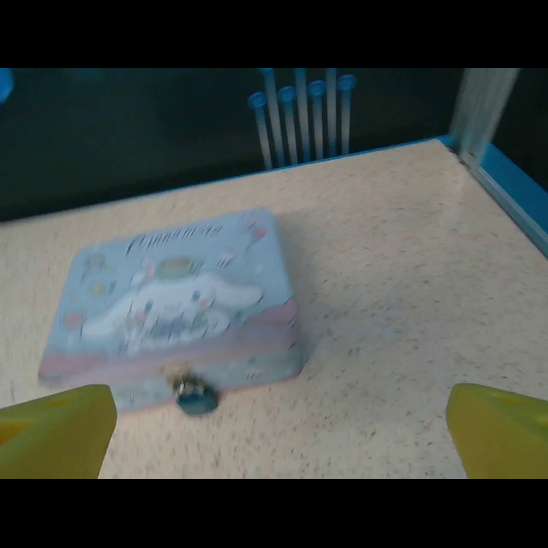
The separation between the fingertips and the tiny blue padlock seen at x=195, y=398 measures 165 mm.
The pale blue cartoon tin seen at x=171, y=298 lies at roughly 239 mm from the camera.
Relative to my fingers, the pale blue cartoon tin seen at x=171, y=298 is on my left.
